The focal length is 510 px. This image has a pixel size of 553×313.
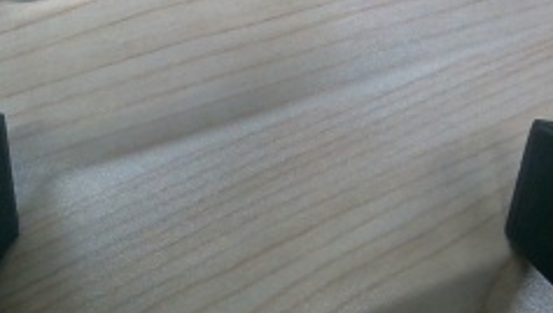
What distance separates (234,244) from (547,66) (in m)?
0.082

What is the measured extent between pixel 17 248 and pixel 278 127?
0.058 metres

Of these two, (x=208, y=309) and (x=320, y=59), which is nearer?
(x=208, y=309)

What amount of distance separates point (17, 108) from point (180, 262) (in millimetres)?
48

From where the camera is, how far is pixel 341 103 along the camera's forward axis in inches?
4.44

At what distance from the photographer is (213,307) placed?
0.095m

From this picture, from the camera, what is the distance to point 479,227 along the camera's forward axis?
107mm

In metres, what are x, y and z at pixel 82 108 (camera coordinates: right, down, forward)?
(-0.042, -0.010, 0.105)

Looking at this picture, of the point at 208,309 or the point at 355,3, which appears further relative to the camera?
the point at 355,3

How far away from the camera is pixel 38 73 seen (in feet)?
0.348

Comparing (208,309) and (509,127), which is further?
(509,127)

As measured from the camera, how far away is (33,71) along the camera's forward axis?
0.348 feet

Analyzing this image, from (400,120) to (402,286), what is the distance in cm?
3.5

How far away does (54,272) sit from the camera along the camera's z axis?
94 mm

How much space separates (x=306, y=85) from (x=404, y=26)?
2.9cm

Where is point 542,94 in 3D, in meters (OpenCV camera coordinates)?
(0.059, -0.014, 0.120)

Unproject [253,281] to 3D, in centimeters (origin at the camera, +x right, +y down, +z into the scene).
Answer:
(-0.5, 2.3, 9.8)

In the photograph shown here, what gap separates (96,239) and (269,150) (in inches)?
1.54

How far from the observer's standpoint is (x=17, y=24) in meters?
0.110

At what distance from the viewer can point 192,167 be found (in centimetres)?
10.4

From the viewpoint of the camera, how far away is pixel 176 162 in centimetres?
10.4
